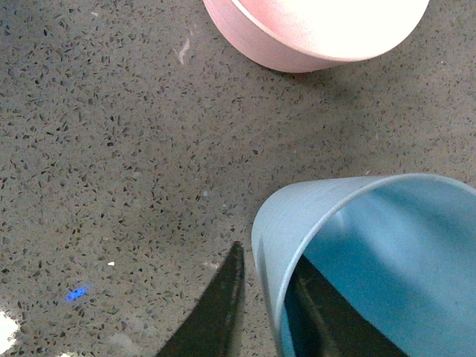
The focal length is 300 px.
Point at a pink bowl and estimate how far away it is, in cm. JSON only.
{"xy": [320, 30], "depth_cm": 16.6}
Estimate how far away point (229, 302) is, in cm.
6.9
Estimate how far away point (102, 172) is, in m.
0.137
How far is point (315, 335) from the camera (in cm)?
6.6
